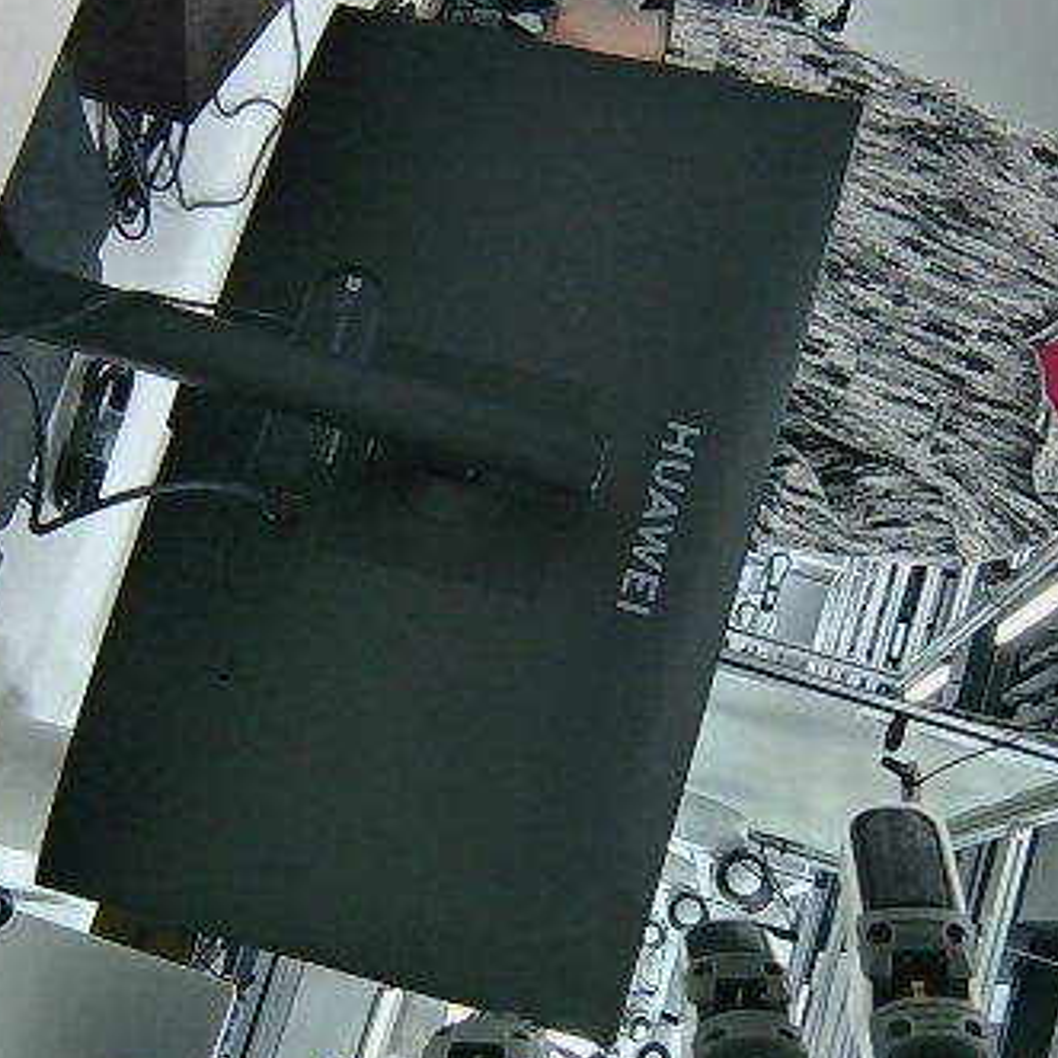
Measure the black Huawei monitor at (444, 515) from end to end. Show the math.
Physical span ≈ 52.2 cm
Edges: (323, 961), (570, 51)
Apparent span = √((570 − 323)² + (961 − 51)²) = 943 px
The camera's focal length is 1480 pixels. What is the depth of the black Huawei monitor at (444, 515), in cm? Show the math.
Depth = focal length × physical span / apparent span = 1480 × 52.2 / 943 = 81.9 cm
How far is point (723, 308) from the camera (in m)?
0.792
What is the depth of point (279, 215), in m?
0.823
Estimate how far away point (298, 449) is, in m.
0.790
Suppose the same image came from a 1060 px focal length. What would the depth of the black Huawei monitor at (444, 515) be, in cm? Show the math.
Depth = focal length × physical span / apparent span = 1060 × 52.2 / 943 = 58.7 cm
